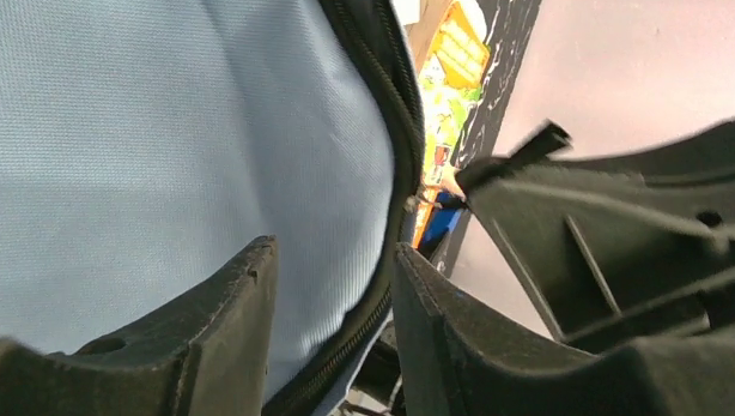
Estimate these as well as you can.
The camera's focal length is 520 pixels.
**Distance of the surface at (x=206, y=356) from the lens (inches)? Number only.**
2.8

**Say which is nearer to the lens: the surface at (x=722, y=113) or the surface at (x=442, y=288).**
surface at (x=442, y=288)

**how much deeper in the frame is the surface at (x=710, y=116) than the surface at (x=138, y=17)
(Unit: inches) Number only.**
20.6

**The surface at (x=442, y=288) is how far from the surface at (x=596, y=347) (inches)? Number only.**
4.5

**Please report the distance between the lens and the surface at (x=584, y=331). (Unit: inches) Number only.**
7.7

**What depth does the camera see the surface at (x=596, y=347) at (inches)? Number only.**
7.5

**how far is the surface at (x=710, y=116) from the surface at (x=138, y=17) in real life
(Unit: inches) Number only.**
28.9

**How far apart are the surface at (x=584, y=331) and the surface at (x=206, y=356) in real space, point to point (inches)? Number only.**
6.4

